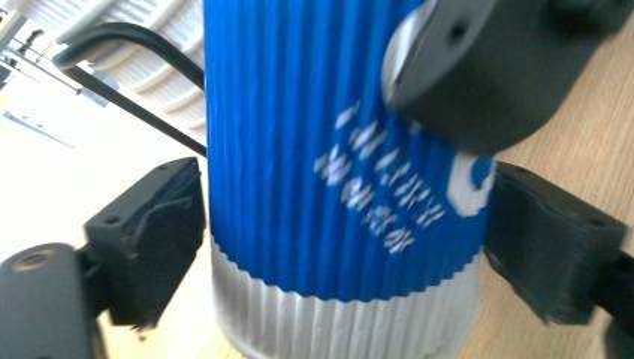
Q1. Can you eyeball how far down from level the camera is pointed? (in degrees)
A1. 48°.

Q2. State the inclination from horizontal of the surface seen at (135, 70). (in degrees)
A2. 86°.

